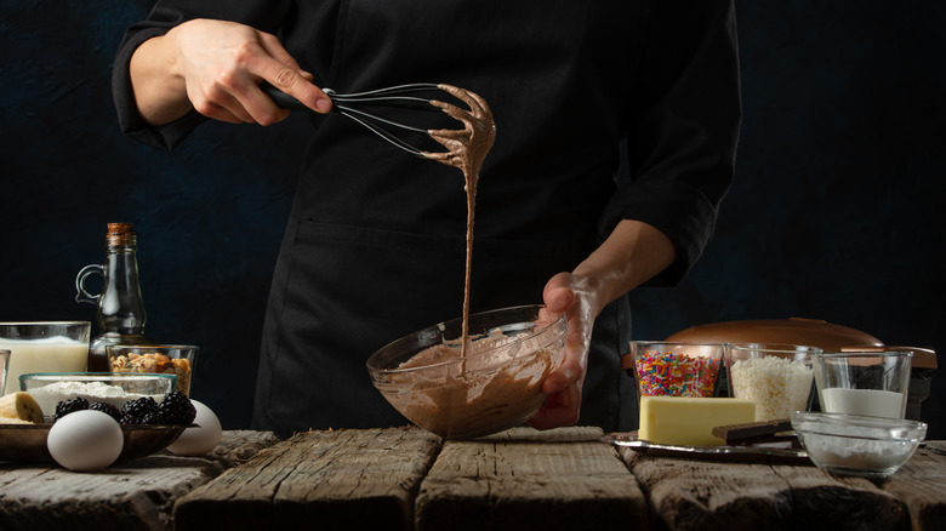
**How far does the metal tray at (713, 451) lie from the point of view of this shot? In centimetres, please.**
122.3 centimetres.

